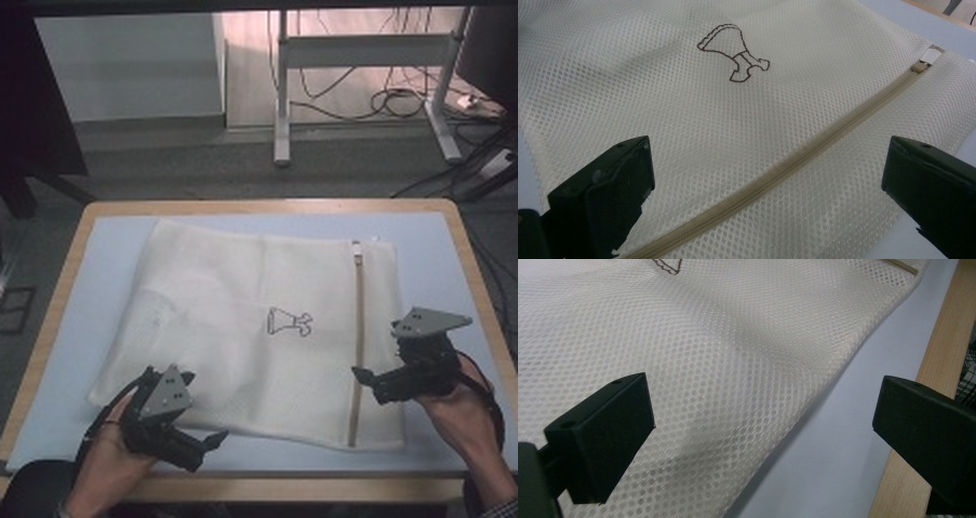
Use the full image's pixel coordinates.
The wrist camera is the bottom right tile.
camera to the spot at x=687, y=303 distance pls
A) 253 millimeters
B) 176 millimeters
B)

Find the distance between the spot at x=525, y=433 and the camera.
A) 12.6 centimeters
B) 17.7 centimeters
A)

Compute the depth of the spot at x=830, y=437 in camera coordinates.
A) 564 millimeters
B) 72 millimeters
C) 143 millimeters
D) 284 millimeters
C)

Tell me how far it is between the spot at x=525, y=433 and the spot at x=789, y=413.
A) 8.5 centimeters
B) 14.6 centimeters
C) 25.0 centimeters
B)

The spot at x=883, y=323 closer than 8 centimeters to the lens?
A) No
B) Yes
A)

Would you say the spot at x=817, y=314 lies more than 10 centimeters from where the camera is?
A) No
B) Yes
B)

